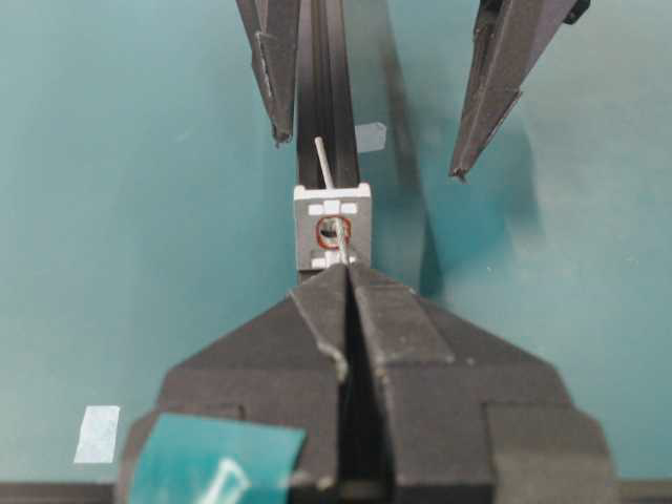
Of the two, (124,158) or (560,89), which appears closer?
(124,158)

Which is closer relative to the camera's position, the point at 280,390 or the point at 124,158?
the point at 280,390

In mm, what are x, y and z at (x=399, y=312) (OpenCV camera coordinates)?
(11, 8, 110)

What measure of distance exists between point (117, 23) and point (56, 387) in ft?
0.707

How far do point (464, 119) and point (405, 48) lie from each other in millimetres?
114

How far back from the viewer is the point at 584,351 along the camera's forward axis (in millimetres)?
211

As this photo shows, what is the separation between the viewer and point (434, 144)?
28.0 cm

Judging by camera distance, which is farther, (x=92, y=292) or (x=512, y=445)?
(x=92, y=292)

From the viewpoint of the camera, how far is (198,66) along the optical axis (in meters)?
0.319

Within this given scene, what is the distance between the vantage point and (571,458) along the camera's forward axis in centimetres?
7.1

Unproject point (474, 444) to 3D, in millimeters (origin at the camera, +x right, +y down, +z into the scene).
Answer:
(15, 20, 73)

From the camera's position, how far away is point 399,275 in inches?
9.16

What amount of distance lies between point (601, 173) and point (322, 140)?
0.379 feet

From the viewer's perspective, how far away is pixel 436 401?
0.263ft

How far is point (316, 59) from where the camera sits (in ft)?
0.847

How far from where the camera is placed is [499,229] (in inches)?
9.70

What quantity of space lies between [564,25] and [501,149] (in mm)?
108

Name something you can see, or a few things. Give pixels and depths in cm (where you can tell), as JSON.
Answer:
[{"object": "small white block", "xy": [334, 223], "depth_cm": 17.3}, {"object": "wire", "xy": [323, 163]}]
